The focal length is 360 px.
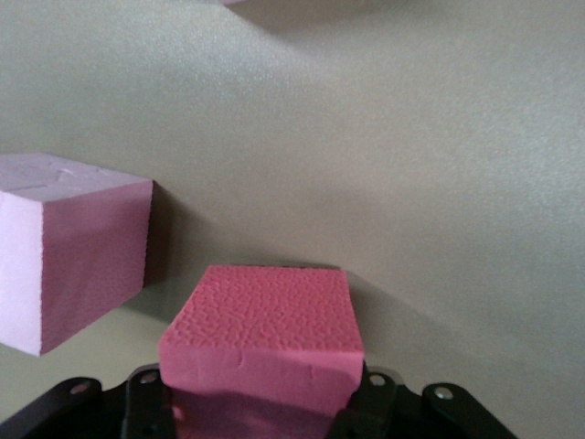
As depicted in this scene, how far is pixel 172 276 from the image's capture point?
0.179 m

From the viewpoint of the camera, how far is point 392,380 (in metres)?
0.107

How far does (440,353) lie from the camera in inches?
6.25

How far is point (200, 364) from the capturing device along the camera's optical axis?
0.332ft

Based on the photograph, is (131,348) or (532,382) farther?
(131,348)

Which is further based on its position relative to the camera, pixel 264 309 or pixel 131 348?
pixel 131 348

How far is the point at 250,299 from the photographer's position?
0.126m

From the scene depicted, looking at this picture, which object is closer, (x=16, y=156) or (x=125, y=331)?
(x=16, y=156)

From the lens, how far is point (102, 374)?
0.672 ft

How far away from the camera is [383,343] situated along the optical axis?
6.43 inches

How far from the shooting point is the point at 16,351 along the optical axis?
8.48 inches

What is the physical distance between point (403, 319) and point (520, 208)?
0.066 metres

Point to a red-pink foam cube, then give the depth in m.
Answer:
(266, 334), 0.106 m

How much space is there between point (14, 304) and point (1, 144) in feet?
0.340

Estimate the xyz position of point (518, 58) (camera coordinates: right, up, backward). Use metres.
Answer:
(0.080, 0.059, -0.126)

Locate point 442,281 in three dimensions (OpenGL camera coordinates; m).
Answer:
(0.063, -0.025, -0.151)

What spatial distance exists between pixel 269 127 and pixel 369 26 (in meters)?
0.055

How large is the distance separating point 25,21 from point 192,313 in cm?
15.9
